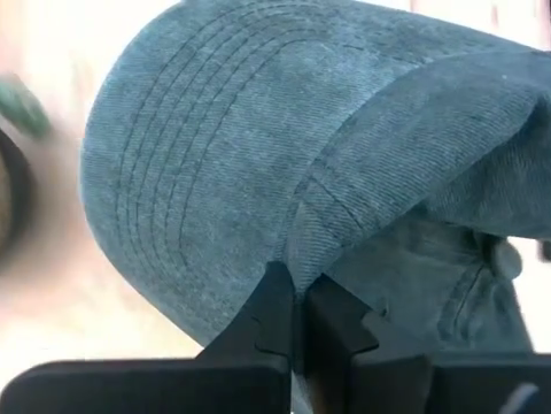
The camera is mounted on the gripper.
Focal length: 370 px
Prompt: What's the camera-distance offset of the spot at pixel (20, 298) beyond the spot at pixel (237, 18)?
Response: 81 mm.

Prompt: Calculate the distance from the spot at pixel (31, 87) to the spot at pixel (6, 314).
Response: 138 mm.

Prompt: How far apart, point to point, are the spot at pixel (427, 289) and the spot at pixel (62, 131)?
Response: 218 mm.

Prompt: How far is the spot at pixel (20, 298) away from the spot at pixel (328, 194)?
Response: 209 mm.

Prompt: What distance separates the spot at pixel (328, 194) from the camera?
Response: 94 mm.

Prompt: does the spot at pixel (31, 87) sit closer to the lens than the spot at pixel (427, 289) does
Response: No.

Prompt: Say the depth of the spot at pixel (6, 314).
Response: 207 mm.

